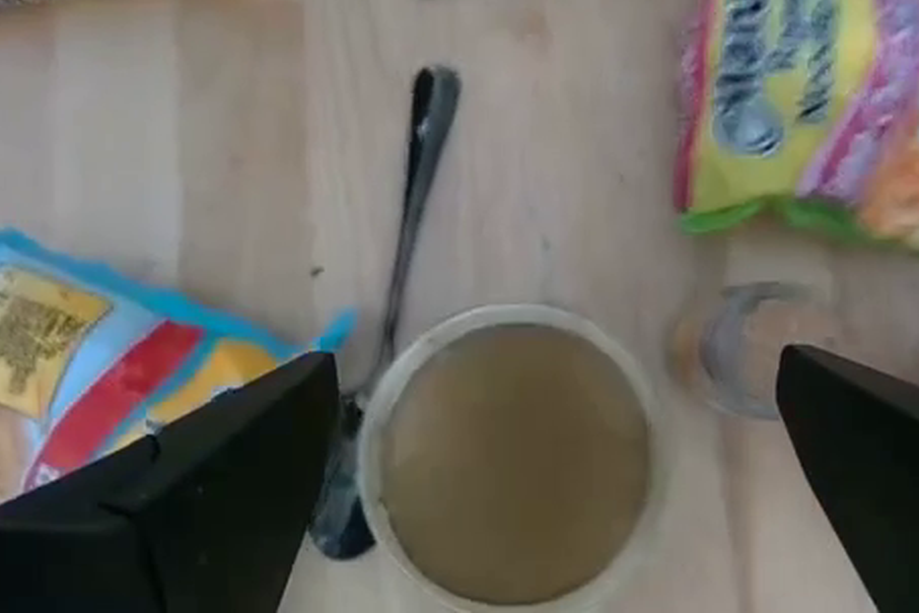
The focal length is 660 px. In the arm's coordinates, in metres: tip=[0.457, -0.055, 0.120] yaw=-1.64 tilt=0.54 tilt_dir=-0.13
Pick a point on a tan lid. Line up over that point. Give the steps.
Tan lid: pixel (514, 451)
Going straight down, the gripper lands at: (543, 371)
Error right in the image ~ -0.006 m
Error up in the image ~ -0.015 m
Image right, in the arm's axes = (cos(yaw), sin(yaw)) = (cos(-1.64), sin(-1.64)) = (-0.069, -0.998)
Image up, in the arm's axes = (-sin(yaw), cos(yaw)) = (0.998, -0.069)
Move = error right * image right + error up * image up = -0.006 * (-0.069, -0.998) + (-0.015) * (0.998, -0.069) = (-0.015, 0.007) m
New position = tip + move = (0.457, -0.055) + (-0.015, 0.007) = (0.442, -0.048) m
Length of the move = sqrt((-0.015)**2 + 0.007**2) = 0.017 m
Lined up already (within 0.02 m)? 0.017 < 0.02, so yes
